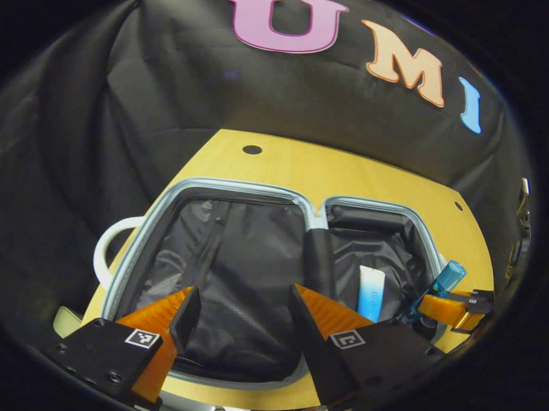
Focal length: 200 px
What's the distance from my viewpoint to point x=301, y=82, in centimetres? approx. 43.3 cm
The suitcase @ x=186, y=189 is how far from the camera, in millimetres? approx. 286 mm
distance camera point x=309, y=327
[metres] approx. 0.084 m
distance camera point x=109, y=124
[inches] approx. 16.4 in
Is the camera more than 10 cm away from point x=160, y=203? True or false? true
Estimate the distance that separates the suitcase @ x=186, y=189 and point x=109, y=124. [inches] approx. 20.1 in
